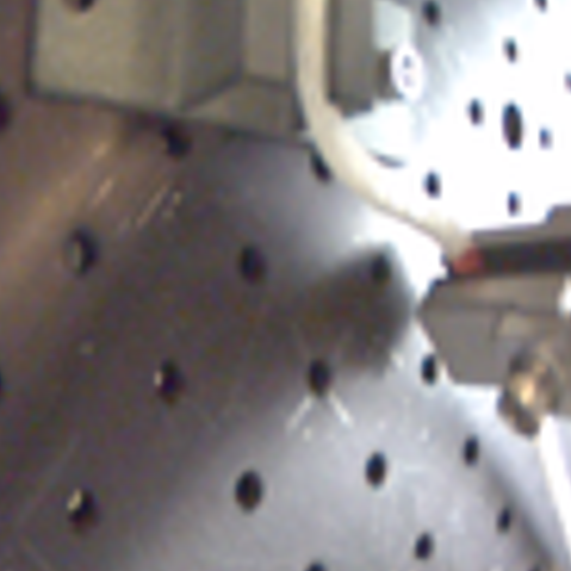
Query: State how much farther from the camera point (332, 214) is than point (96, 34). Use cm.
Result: Approx. 3.3 centimetres.
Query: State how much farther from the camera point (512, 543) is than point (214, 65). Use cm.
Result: Approx. 7.5 centimetres.
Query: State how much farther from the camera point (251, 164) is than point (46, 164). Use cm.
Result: Approx. 2.3 centimetres.
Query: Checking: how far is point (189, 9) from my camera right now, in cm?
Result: Approx. 11.4 centimetres.
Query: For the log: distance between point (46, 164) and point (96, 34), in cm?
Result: Approx. 1.9 centimetres.
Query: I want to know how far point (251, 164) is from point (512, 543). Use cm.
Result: Approx. 11.7 centimetres.
